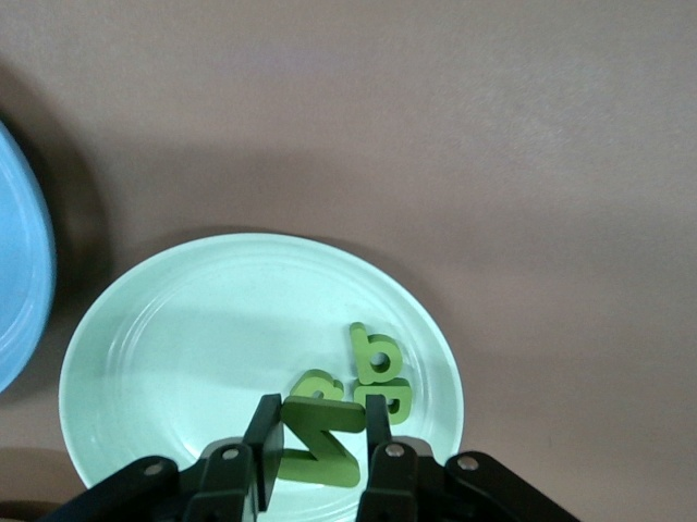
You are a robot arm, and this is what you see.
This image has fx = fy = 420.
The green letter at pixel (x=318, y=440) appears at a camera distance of 151 mm.
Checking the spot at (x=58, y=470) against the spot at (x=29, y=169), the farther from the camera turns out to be the spot at (x=58, y=470).
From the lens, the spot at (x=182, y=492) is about 107 mm away.
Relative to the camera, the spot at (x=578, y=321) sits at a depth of 229 mm.
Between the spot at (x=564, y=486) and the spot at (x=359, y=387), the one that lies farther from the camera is the spot at (x=564, y=486).
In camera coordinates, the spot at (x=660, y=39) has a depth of 191 mm.
